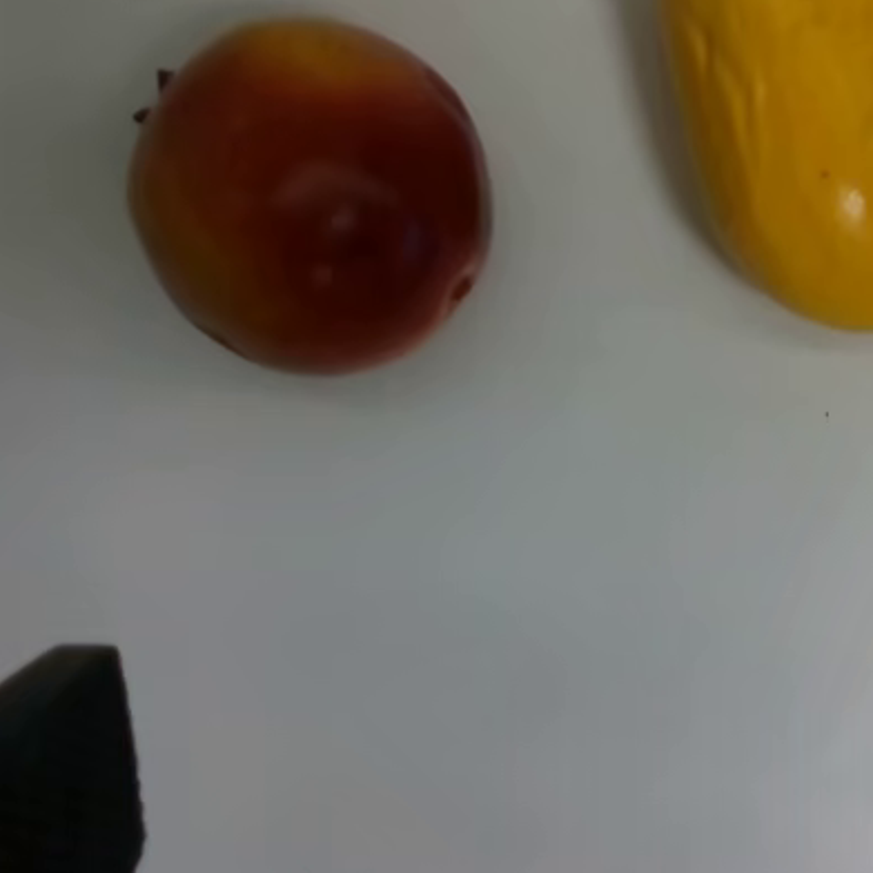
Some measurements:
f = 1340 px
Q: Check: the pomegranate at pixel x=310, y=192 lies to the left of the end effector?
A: Yes
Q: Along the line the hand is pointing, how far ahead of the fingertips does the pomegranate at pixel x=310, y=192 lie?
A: 0.175 metres
